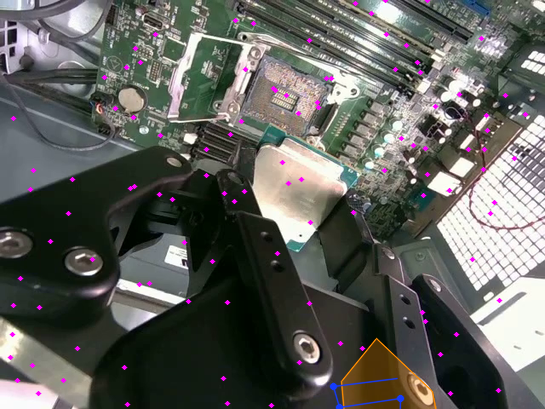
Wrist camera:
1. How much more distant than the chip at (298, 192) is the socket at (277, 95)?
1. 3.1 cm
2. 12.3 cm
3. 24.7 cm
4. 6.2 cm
2
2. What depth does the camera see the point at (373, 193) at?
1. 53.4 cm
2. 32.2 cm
2
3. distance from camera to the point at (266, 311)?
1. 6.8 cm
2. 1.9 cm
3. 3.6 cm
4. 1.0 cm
1
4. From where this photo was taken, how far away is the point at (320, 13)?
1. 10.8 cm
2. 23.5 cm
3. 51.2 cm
2
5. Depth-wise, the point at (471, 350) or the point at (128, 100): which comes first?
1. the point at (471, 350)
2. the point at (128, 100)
1
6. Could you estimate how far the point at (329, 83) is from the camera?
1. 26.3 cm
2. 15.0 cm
1
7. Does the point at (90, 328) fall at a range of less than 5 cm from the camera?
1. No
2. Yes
1
